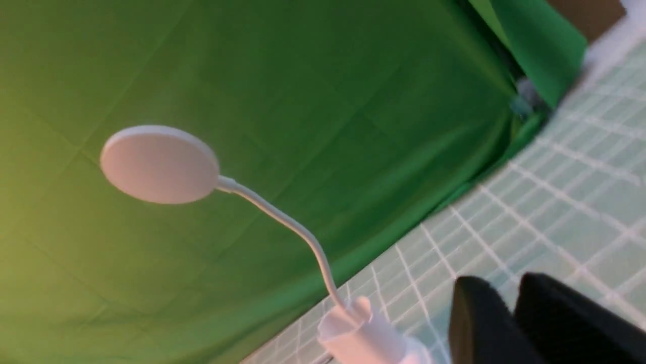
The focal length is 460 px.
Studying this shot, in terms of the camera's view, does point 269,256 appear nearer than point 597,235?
No

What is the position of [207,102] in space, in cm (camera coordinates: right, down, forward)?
(-15.5, -11.3, 61.6)

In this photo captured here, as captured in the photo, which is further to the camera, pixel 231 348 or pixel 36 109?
pixel 231 348

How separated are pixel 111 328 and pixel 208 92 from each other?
432 mm

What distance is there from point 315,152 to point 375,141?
87 mm

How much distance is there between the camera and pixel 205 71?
59.8 cm

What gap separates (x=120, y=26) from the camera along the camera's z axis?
57.3 centimetres

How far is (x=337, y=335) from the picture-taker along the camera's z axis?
1.484 feet

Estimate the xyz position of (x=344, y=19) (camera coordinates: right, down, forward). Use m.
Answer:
(0.029, -0.216, 0.593)

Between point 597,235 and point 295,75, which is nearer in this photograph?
point 597,235

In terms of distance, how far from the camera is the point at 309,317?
0.709 m

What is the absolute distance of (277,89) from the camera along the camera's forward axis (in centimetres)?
62.0

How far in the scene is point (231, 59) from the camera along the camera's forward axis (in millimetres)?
599

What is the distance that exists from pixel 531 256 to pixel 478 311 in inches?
16.15

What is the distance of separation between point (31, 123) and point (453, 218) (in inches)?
22.99

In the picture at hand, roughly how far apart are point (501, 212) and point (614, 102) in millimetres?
192

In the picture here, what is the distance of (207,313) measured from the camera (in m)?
0.757

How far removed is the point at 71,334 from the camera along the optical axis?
2.465 ft

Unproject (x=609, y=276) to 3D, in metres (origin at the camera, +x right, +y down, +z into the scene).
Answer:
(0.238, 0.074, 0.381)

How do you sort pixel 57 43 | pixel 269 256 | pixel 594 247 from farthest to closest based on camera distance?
pixel 269 256 → pixel 57 43 → pixel 594 247

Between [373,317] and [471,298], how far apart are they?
340 millimetres

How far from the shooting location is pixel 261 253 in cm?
71.8

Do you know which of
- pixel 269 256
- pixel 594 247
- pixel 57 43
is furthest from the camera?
pixel 269 256
